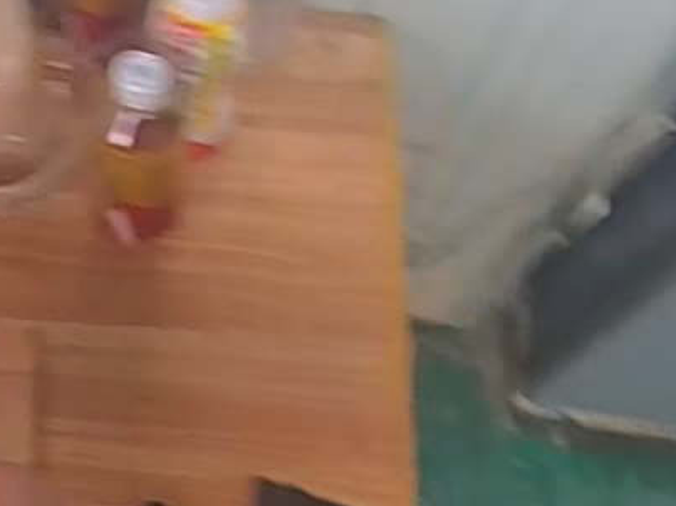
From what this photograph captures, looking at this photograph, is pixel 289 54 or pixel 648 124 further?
pixel 648 124

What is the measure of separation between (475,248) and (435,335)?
9.27 inches

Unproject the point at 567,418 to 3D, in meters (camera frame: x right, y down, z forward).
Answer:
(0.302, 0.226, 1.505)

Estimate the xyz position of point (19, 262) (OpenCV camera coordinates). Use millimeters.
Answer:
(-229, 7, 706)

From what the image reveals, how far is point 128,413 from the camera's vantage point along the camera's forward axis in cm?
70.9

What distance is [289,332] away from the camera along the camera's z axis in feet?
2.46

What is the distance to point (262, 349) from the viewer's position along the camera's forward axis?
29.30 inches

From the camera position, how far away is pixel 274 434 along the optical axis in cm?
72.4

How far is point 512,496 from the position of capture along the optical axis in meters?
1.44

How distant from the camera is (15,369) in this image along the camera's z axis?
2.043 ft

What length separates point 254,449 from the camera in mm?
718

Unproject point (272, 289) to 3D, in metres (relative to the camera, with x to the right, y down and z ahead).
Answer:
(-0.051, 0.026, 0.757)

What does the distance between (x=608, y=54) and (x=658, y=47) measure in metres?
0.04

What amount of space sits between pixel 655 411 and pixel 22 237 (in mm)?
1049

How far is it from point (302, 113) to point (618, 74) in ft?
0.92

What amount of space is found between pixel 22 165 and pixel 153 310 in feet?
0.47

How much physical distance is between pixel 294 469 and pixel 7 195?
0.28 metres

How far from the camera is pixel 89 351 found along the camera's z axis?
0.71 m

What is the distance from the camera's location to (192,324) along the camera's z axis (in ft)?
2.43
